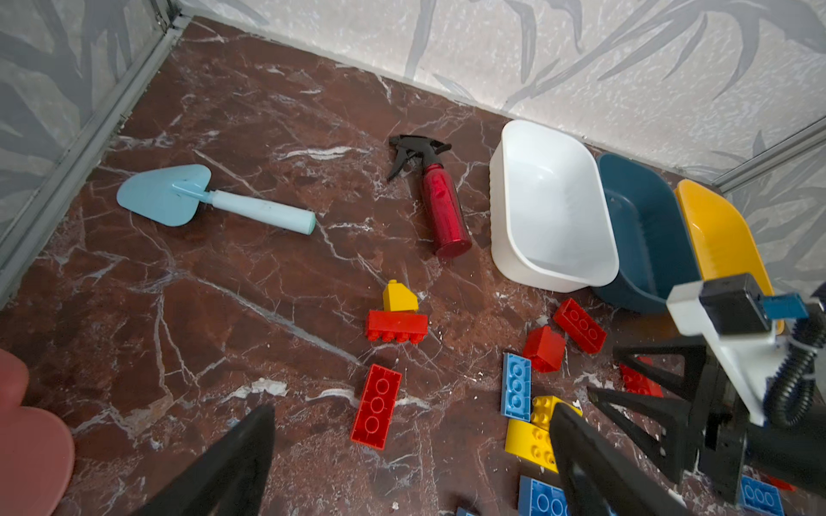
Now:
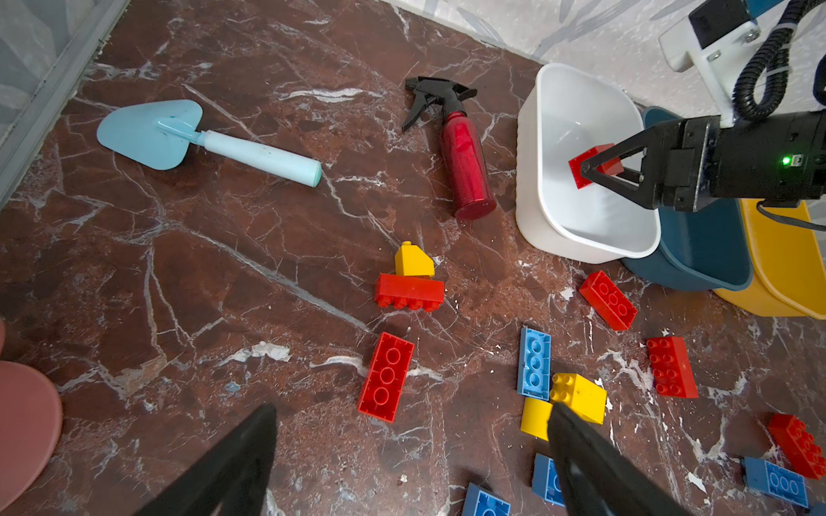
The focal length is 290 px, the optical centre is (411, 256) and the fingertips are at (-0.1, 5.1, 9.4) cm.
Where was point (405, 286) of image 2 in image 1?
[392, 321]
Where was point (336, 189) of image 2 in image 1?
[328, 235]
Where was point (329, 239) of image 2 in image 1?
[323, 281]
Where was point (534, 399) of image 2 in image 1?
[517, 420]
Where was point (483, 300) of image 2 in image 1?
[465, 330]
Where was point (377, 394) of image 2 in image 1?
[368, 423]
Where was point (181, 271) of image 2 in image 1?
[188, 315]
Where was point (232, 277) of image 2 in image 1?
[234, 319]
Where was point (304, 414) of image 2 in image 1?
[300, 446]
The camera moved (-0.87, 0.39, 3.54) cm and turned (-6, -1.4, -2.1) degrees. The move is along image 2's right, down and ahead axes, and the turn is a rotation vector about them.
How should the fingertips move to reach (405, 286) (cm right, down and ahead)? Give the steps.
Same point in image 1: (392, 321)
Lens distortion: small
Corrected for the turn = (392, 321) rotated by (6, 1.4, 2.1) degrees = (398, 289)
Disparity in x = 398 - 405 = -7 px, too small to triangulate
Depth by eye ≈ 27.3 cm
Right of the camera = (x - centre x) * depth / focal length = (405 - 411) * 27.3 / 290 = -0.6 cm
Down from the camera = (y - centre y) * depth / focal length = (286 - 256) * 27.3 / 290 = 2.8 cm
Offset = (right, down, depth) - fingertips = (-0.6, 2.8, 27.3) - (-0.1, 5.1, 9.4) = (-0.5, -2.3, 17.9) cm
Between the fingers? no
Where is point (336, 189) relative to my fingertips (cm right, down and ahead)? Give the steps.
Same point in image 1: (328, 235)
Lens distortion: small, but non-square pixels can throw off triangulation
Depth by eye ≈ 31.7 cm
Right of the camera ≈ -8.2 cm
Down from the camera ≈ -6.9 cm
Offset = (right, down, depth) - fingertips = (-8.2, -6.9, 31.7) - (-0.1, 5.1, 9.4) = (-8.1, -12.0, 22.3) cm
Between the fingers? no
